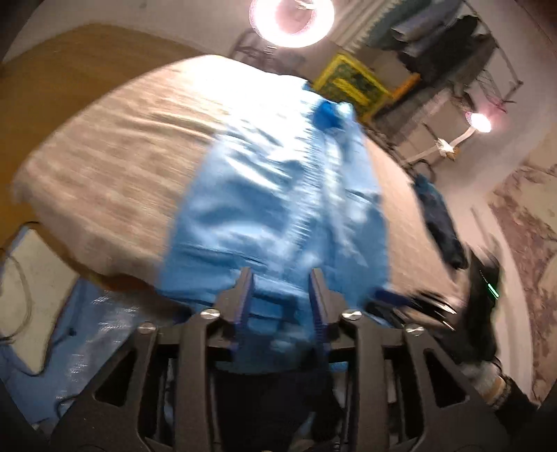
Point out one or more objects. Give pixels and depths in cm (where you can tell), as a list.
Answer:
- dark blue garment [438,218]: 54.7 cm
- bright ring lamp [292,17]
- beige checked cloth-covered table [115,163]: 18.7 cm
- yellow-green crate [352,83]: 91.4 cm
- large light-blue striped garment [278,208]: 24.8 cm

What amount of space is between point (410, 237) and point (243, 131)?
41.7 centimetres

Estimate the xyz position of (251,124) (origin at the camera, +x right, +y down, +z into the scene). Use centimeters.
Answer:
(-4.4, -16.3, 33.3)

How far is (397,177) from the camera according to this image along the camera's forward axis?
0.620 m

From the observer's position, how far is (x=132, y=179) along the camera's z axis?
0.189 metres

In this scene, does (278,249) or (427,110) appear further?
(427,110)

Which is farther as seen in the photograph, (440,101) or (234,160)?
(440,101)

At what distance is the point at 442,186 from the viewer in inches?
57.15

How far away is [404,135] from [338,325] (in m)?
1.236

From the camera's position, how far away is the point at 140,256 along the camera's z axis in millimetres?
159

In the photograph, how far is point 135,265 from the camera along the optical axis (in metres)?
0.157

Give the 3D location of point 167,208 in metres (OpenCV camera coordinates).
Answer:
(-0.107, -0.012, 0.189)

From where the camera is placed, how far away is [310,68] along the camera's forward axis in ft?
3.298

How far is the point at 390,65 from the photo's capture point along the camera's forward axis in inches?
36.27

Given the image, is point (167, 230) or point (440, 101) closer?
point (167, 230)

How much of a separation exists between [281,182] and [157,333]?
23.5cm

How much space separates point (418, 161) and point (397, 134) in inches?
25.74

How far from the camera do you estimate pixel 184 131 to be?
257 millimetres
